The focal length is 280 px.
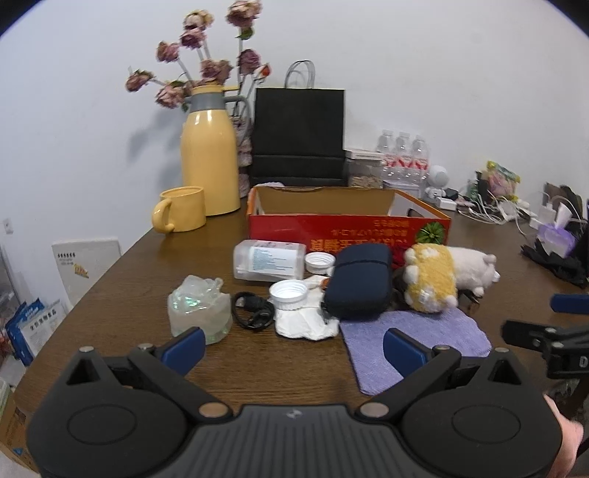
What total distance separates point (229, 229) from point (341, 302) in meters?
0.335

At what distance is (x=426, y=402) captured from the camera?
0.191 ft

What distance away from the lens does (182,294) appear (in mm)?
221

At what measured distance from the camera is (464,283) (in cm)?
27.4

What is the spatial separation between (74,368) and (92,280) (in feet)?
3.939

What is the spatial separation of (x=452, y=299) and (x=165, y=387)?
0.254 meters

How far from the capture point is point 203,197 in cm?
52.9

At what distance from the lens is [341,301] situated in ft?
0.841

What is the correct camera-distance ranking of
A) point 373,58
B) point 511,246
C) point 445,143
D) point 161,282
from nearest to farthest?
point 161,282, point 511,246, point 373,58, point 445,143

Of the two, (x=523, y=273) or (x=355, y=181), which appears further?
(x=355, y=181)

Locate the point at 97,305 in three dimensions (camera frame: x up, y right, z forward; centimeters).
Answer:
(-5.2, -25.3, 28.2)

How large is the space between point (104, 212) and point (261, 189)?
70.8 cm

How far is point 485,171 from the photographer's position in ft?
2.678

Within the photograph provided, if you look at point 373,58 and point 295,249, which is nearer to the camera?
point 295,249

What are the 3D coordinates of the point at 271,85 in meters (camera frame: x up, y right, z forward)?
(0.548, -0.073, 0.704)

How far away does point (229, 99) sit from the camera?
53.2 cm

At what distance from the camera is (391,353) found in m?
0.127

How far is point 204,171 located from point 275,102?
0.955ft

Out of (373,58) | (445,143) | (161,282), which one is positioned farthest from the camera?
(445,143)

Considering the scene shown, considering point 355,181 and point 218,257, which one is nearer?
point 218,257

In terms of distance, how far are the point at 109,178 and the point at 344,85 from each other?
86.2cm

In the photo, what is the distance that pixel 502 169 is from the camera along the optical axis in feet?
2.614

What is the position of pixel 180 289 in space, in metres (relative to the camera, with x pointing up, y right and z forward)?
(-0.021, -0.101, 0.226)
